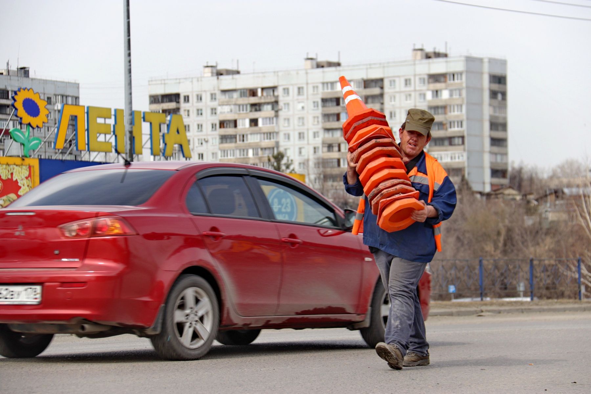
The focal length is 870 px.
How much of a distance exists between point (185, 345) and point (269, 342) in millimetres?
3126

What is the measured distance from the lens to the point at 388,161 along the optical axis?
20.0 ft

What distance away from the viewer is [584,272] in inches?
1257

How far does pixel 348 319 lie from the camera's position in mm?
7926

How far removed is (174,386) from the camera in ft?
16.9

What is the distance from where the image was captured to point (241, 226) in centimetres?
696

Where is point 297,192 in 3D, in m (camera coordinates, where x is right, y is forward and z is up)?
(0.02, 8.02, 0.04)

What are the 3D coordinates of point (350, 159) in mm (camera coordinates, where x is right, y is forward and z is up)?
(394, 6215, 272)

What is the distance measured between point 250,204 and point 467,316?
11258 mm

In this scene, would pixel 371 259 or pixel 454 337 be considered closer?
pixel 371 259

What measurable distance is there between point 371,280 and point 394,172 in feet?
7.60

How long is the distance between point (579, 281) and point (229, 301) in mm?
22106

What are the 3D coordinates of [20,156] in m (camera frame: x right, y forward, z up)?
(-8.93, 28.22, 1.33)

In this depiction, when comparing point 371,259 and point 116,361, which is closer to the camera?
point 116,361

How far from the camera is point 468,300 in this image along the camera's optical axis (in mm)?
22641

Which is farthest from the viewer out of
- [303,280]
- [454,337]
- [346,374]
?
[454,337]

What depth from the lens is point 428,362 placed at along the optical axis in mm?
6551

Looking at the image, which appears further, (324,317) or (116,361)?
(324,317)

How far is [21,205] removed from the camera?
22.0ft

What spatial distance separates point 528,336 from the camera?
9953mm

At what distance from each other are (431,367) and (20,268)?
3.04m

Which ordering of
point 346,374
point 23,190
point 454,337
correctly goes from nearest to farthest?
point 346,374 < point 454,337 < point 23,190

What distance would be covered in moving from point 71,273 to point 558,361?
3781mm
